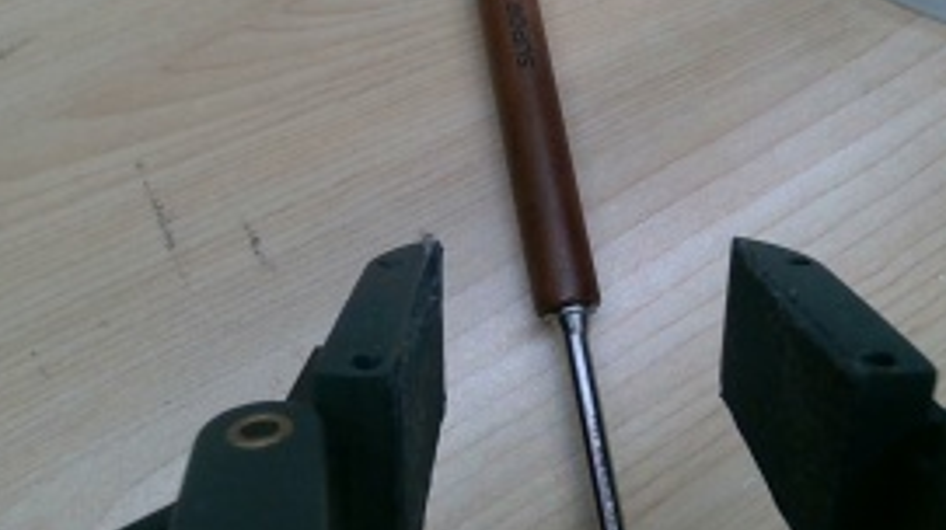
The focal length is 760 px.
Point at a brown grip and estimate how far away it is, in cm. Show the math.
Pixel: (539, 162)
Edge pixels: (500, 114), (555, 103)
Size in the image = √((555 − 500)² + (114 − 103)²) = 56 px
Real size ≈ 1.5 cm
Distance = focal length × real size ÷ size in the image = 760 × 1.5 ÷ 56 = 20.4 cm
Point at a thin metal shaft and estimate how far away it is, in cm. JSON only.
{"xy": [574, 315], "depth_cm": 19.0}
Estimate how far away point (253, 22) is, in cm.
23.1
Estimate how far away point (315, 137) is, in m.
0.22
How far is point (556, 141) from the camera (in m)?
0.20
